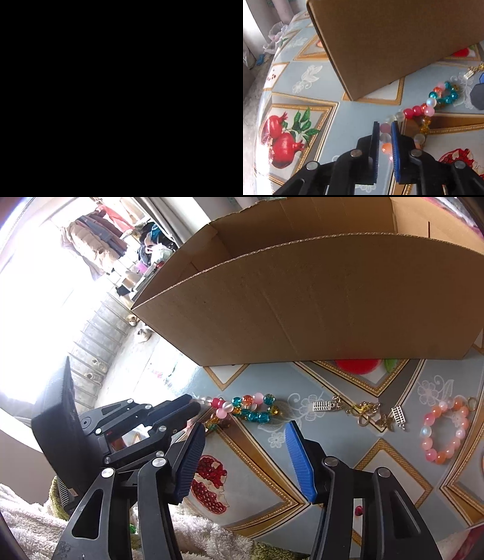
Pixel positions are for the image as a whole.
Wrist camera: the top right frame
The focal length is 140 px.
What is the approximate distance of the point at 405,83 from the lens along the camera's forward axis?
160 millimetres

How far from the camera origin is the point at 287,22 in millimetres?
1482

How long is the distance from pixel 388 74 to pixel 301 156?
13.2 centimetres

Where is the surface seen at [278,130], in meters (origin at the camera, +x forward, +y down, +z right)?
(0.160, 0.044, -0.114)

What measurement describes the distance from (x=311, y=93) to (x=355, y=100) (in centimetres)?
6.7

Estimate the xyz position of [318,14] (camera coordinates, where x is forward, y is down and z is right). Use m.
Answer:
(0.077, -0.053, -0.031)

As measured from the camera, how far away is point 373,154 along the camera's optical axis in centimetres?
8.1

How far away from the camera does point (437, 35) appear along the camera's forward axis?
130mm

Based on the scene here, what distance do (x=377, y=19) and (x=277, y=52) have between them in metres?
0.315

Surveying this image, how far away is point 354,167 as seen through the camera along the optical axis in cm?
7.4

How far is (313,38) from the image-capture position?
278 mm

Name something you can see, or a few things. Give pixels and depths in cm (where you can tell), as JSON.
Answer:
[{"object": "cardboard box", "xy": [401, 29], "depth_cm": 11.1}, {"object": "worktop", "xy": [309, 85], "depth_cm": 19.3}, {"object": "beaded necklace", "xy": [420, 110]}]

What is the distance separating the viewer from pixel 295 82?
204 mm

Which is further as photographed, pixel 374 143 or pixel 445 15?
pixel 445 15

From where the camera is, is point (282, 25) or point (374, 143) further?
point (282, 25)

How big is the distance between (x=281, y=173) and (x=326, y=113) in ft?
0.311

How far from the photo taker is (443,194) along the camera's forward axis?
0.145 feet

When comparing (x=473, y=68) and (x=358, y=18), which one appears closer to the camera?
(x=358, y=18)
